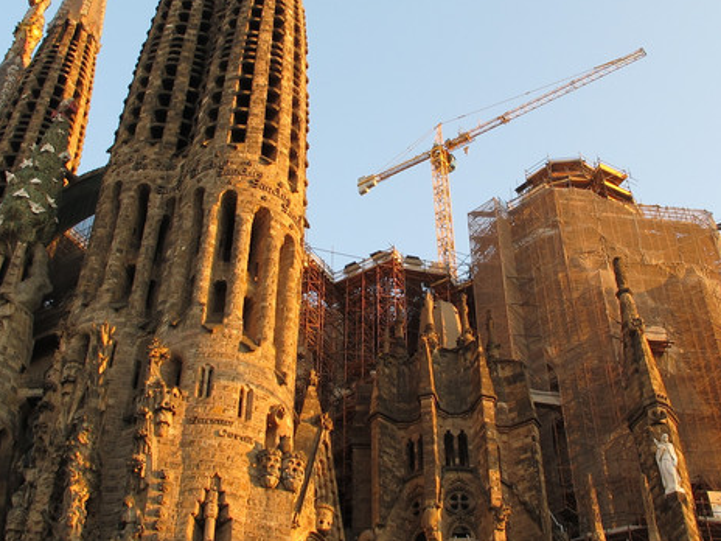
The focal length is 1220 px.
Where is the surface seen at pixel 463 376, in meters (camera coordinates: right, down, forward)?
(3.18, 3.28, 37.66)

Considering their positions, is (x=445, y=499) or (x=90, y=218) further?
(x=90, y=218)

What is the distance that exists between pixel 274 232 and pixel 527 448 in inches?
387

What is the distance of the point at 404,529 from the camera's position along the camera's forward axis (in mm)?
34081

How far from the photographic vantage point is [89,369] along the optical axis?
3243 centimetres

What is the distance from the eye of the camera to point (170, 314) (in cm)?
3376

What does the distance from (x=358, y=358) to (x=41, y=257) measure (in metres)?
12.2

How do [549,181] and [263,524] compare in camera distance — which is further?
[549,181]

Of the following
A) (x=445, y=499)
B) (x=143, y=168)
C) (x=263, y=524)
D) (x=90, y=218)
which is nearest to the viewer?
(x=263, y=524)

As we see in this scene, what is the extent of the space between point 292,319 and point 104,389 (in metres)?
5.79

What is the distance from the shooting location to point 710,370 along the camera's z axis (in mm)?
40264

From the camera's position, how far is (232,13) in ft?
148

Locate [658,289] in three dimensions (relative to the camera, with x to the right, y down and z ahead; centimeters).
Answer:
(1063, 69, 4387)

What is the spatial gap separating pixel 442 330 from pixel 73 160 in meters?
19.8

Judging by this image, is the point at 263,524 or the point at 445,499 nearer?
the point at 263,524

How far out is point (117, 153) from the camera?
41772mm

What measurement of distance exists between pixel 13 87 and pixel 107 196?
61.5 feet

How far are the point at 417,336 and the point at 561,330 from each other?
6.84 m

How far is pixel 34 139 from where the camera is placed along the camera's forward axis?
163 ft

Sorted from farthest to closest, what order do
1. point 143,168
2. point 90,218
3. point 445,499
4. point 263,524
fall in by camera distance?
point 90,218
point 143,168
point 445,499
point 263,524

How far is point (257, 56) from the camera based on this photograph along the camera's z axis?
42041mm

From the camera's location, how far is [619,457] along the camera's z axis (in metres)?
37.4

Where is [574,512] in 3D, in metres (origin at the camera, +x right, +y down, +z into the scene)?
(6.59, 7.46, 37.84)
